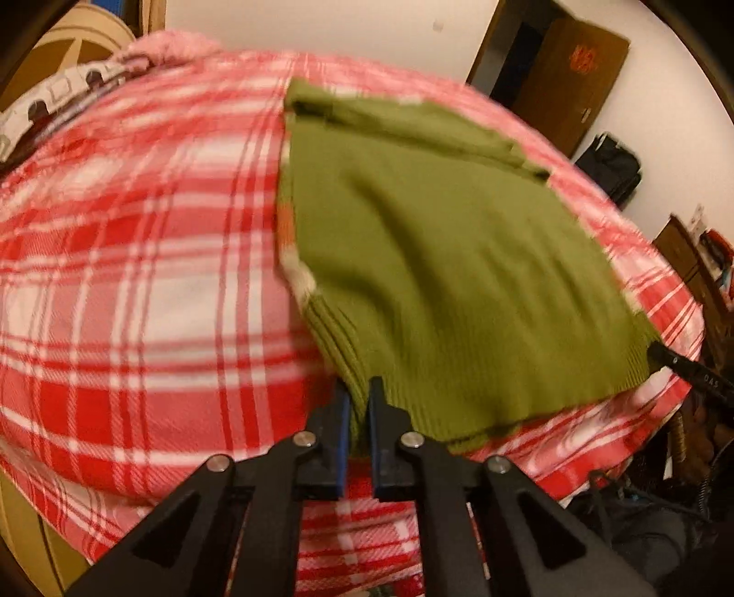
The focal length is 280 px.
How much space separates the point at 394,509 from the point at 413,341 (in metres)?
0.085

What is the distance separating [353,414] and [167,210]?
0.184m

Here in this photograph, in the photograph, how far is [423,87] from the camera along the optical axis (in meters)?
0.641

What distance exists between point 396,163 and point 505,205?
0.382 ft

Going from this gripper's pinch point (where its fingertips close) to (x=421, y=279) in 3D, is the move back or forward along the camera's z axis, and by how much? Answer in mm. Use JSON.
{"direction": "forward", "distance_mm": 32}

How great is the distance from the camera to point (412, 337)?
0.142 metres

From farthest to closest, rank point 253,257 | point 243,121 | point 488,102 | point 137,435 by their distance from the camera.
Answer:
point 488,102
point 243,121
point 253,257
point 137,435

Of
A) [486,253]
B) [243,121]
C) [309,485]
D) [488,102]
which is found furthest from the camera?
[488,102]

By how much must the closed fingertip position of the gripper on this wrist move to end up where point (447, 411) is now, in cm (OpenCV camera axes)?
(4.5, 1.5, 0.1)

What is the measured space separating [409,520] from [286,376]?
93 millimetres

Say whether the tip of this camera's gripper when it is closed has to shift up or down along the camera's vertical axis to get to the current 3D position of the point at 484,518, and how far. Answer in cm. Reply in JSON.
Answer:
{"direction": "down", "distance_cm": 2.0}

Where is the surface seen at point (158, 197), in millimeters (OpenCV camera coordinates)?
(-153, -88, 161)

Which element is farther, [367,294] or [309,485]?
[367,294]

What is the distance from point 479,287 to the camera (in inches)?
6.48

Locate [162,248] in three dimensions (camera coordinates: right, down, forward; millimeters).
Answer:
(-124, -41, 142)

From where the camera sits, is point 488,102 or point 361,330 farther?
point 488,102

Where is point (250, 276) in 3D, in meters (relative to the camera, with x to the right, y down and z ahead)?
(-0.061, -0.020, 0.149)

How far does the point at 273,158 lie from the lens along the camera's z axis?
0.213 metres

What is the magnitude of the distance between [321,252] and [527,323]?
0.144 meters

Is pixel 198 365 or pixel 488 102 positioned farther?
pixel 488 102

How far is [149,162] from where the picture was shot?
0.604 feet

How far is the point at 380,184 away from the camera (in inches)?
8.01

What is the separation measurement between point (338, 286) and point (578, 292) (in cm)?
22.2

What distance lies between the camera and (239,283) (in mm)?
145

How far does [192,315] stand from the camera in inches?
5.15

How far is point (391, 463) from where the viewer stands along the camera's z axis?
0.073m

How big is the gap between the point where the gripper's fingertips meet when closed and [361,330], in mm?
27
